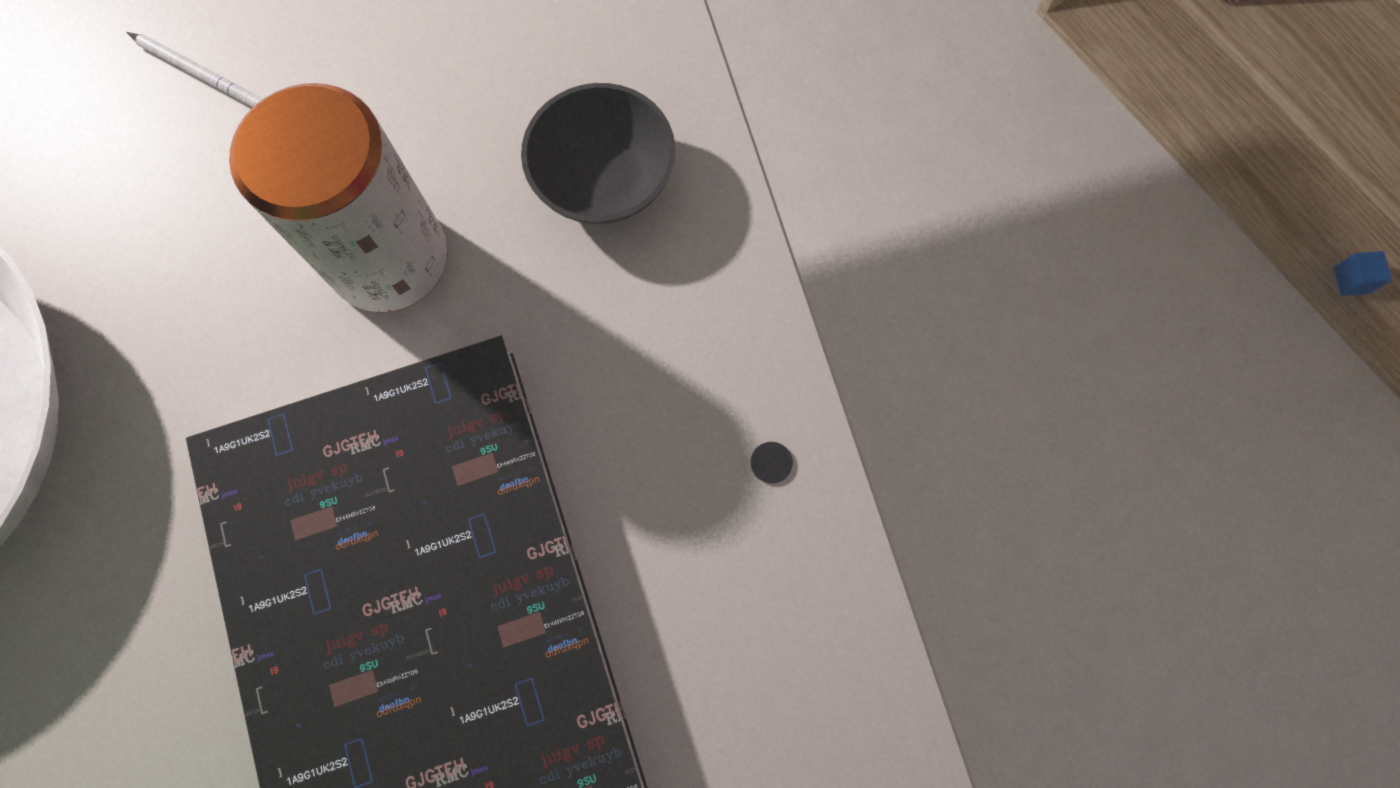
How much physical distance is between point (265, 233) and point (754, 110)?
1058 millimetres

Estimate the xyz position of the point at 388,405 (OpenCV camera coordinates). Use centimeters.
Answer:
(-15.4, 0.6, 49.3)

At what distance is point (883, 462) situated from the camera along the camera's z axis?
1.355 meters

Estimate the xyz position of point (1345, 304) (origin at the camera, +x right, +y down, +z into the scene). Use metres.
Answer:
(0.901, -0.125, 1.394)

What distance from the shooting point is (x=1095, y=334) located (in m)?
1.402

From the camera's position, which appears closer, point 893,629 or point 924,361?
point 893,629

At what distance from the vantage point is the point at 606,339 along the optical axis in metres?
0.533

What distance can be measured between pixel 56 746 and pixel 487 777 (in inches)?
8.53

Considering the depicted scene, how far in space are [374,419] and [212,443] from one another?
7.9 centimetres

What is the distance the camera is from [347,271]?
0.479 m

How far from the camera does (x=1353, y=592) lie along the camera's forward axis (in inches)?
51.37

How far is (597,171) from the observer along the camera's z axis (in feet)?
1.821

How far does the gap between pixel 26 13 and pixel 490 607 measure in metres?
0.459

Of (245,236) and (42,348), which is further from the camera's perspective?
(245,236)

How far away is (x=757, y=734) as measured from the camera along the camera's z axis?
1.571 ft

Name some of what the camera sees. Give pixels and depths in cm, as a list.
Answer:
- can (339, 195): 42.3 cm
- bowl (598, 153): 55.8 cm

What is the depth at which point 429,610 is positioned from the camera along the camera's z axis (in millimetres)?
466

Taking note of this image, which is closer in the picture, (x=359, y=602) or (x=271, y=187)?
(x=271, y=187)
